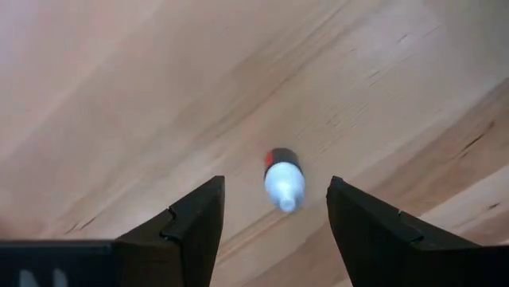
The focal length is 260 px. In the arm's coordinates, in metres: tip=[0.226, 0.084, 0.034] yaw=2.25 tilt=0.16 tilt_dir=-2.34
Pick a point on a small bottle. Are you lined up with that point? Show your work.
Small bottle: at (285, 182)
Spot straight below the gripper: (280, 191)
Offset right in the picture ≈ 0.002 m
Offset up in the picture ≈ 0.002 m
Picture right, in the arm's axes = (cos(yaw), sin(yaw)) = (cos(2.25), sin(2.25)) = (-0.628, 0.778)
Picture up, in the arm's axes = (-sin(yaw), cos(yaw)) = (-0.778, -0.628)
Move = offset right * picture right + offset up * picture up = 0.002 * (-0.628, 0.778) + 0.002 * (-0.778, -0.628) = (-0.003, 0.000) m
Goal = tip + move = (0.226, 0.084) + (-0.003, 0.000) = (0.223, 0.084) m
Length of the move = sqrt((-0.003)^2 + 0.000^2) = 0.003 m
Lined up (within 0.02 m)? 0.003 < 0.02, so yes
